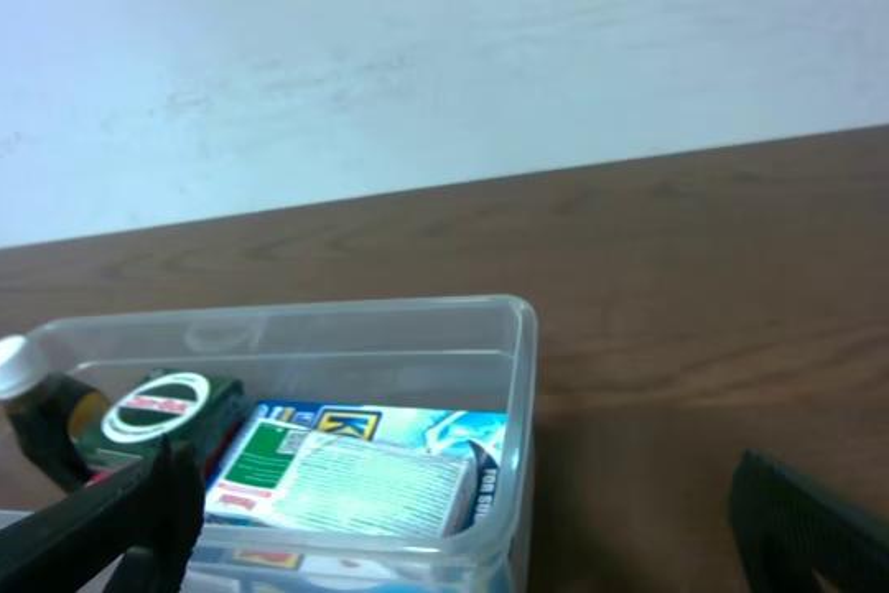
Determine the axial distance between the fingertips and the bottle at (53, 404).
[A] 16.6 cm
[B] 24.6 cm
[A]
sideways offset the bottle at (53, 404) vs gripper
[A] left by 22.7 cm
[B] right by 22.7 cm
[A]
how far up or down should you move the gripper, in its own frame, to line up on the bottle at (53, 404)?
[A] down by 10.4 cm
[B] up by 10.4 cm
[A]
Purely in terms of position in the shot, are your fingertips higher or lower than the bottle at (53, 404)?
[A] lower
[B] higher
[A]
